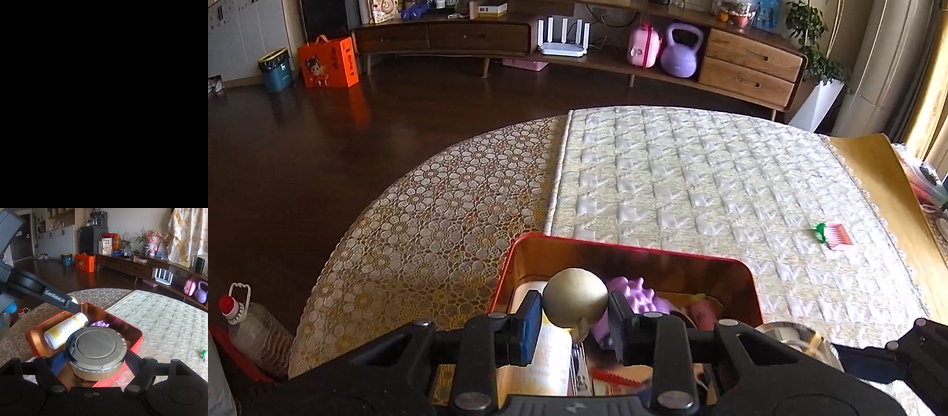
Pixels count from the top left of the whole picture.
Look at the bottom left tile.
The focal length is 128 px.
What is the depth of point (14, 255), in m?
3.824
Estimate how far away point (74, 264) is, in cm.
262.5
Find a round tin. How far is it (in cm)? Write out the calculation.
Position in the image: (96, 350)
Opposite edges: (65, 353), (125, 353)
Size in the image = 125 - 65 = 60 px
Actual size ≈ 5.6 cm
Distance = focal length * actual size / size in the image = 128 * 5.6 / 60 = 11.9 cm
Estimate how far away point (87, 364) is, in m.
0.106
